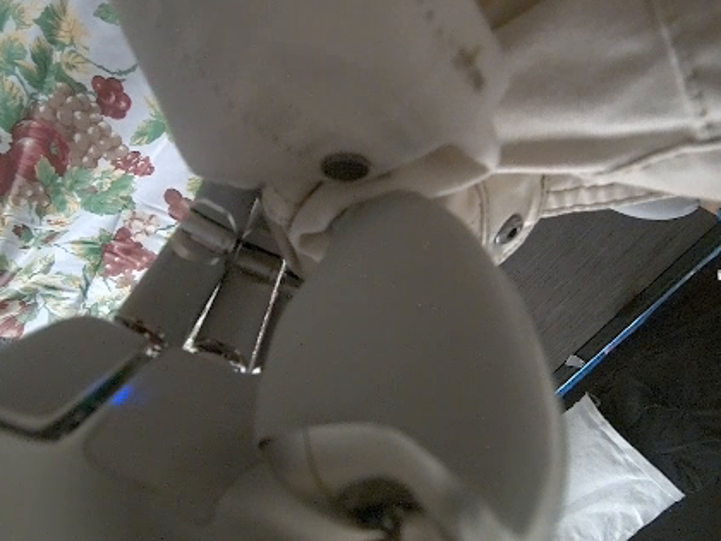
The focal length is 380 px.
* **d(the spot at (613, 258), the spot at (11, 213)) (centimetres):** 204.0
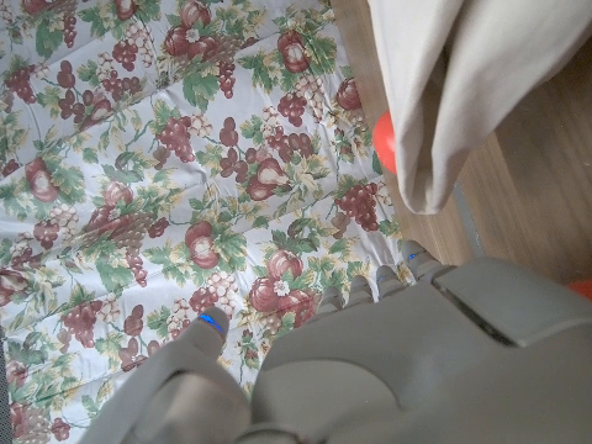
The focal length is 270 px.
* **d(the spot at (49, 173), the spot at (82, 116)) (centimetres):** 13.8
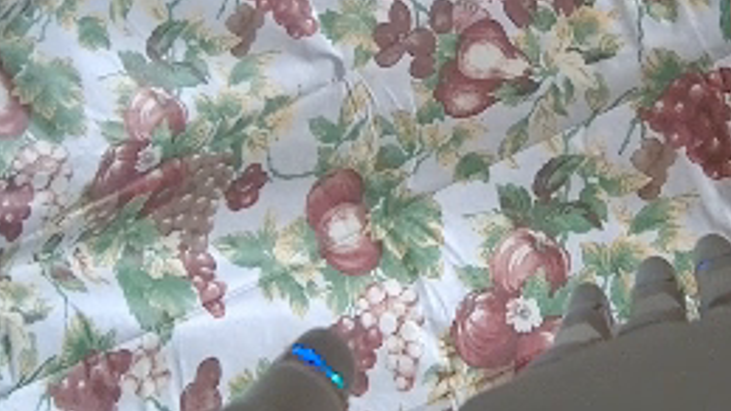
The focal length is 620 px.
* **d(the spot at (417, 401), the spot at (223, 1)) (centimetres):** 40.2
